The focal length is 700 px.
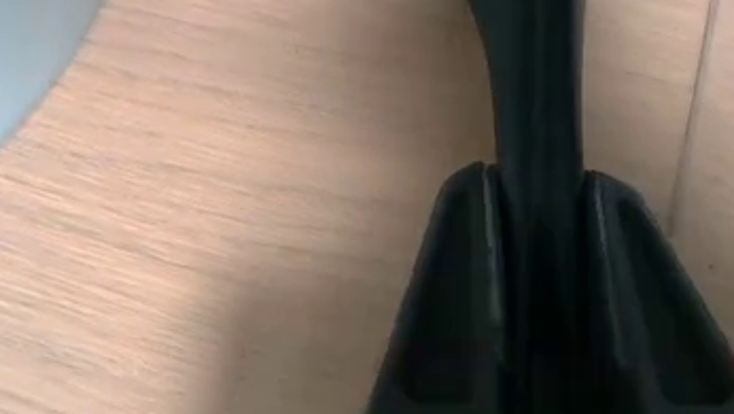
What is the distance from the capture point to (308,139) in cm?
15.3

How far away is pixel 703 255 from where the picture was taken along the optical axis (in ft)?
0.458

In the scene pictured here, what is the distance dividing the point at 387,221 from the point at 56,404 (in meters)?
0.068

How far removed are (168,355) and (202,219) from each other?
0.027 m

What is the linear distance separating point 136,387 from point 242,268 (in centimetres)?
2.8

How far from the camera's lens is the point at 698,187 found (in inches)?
5.78

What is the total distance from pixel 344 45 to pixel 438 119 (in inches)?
1.10

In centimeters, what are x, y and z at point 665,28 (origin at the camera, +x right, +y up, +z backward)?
(7.3, 4.4, -16.2)

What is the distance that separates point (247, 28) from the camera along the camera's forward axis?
0.533 ft

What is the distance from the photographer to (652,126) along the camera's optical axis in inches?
6.06

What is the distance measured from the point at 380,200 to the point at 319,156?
1.7 cm

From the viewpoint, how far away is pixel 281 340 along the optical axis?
0.448 feet

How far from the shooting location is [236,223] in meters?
0.146

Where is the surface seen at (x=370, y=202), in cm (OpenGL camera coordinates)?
(0.1, 0.1, -14.6)

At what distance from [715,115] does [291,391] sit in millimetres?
112

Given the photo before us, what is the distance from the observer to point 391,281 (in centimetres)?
13.9

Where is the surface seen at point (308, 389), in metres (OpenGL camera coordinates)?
(-0.010, -0.034, -0.132)

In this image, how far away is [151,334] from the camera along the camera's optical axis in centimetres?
13.9
